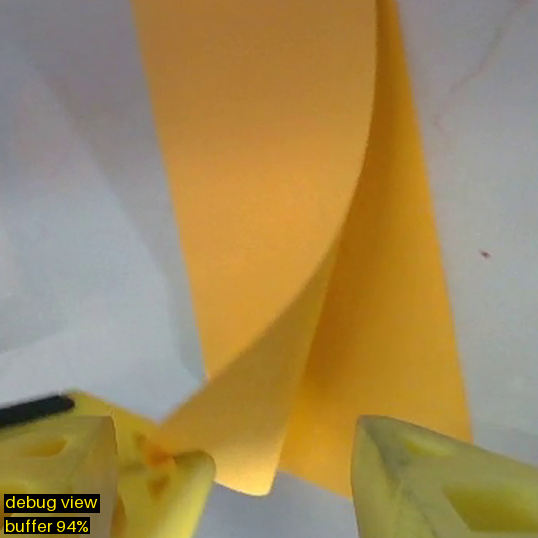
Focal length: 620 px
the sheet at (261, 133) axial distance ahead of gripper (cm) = 9.5
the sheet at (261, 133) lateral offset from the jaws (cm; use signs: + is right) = 0.7
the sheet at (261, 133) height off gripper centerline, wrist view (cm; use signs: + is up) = 1.9
